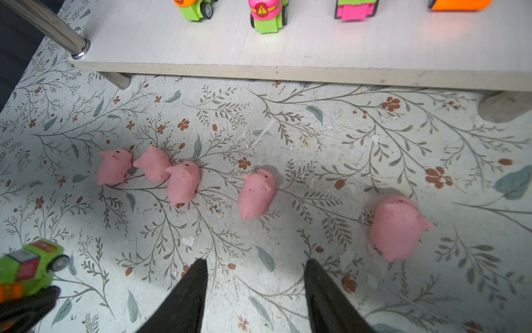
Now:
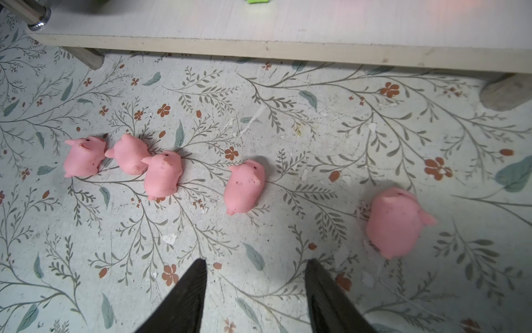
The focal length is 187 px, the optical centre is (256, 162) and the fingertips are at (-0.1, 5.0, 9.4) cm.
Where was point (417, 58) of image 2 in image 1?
[412, 79]
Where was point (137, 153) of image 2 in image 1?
[160, 163]
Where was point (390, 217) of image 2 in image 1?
[391, 223]
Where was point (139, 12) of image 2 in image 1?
[166, 43]
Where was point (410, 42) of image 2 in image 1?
[404, 66]
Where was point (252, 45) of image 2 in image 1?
[264, 69]
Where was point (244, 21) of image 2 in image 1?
[256, 49]
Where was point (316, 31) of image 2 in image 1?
[320, 57]
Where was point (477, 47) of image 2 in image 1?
[464, 69]
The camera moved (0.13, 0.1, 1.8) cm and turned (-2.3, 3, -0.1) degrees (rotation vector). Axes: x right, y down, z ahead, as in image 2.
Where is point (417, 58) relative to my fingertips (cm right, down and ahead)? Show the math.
Same point in image 1: (412, 79)
Lens distortion: small
Without the rotation = (412, 79) rotated by (2.3, -3, 0.1) degrees = (399, 74)
Parallax in x = 399 − 417 = -18 px
Pixels from centre = 399 − 256 = 143 px
Depth = (focal length × move right − pixels from centre × move ahead) / parallax = (187 × 0.13 − 143 × 1.8) / (-18) = (24.31 − 257.4) / (-18) = -233.09 / (-18) = 12.9 cm
Right of the camera ≈ 11.2 cm
Down from the camera ≈ -6.7 cm
Offset = (right, down, depth) − fingertips = (11.2, -6.7, 12.9) − (-0.1, 5.0, 9.4) = (11.3, -11.7, 3.5) cm
Between the fingers? no
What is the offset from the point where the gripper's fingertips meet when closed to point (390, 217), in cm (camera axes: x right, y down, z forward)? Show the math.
Same point in image 1: (391, 223)
Lens distortion: small
Without the rotation = (391, 223) rotated by (2.3, -3, 0.1) degrees = (375, 213)
Parallax in x = 375 − 390 = -15 px
Pixels from centre = 375 − 256 = 119 px
Depth = (focal length × move right − pixels from centre × move ahead) / parallax = (187 × 0.13 − 119 × 1.8) / (-15) = (24.31 − 214.2) / (-15) = -189.89 / (-15) = 12.7 cm
Right of the camera ≈ 9.1 cm
Down from the camera ≈ 3.5 cm
Offset = (right, down, depth) − fingertips = (9.1, 3.5, 12.7) − (-0.1, 5.0, 9.4) = (9.2, -1.5, 3.3) cm
Between the fingers? no
